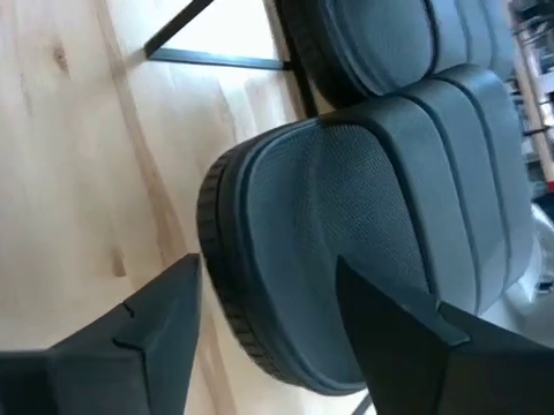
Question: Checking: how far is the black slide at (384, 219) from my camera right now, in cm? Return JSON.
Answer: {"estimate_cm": 13}

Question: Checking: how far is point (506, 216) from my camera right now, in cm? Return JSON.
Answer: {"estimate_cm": 17}

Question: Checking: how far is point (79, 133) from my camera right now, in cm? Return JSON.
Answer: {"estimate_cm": 24}

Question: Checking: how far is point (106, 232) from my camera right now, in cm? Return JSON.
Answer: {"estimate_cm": 24}

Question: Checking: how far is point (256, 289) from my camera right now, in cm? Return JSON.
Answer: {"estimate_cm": 10}

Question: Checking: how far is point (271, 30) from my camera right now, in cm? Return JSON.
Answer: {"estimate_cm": 44}

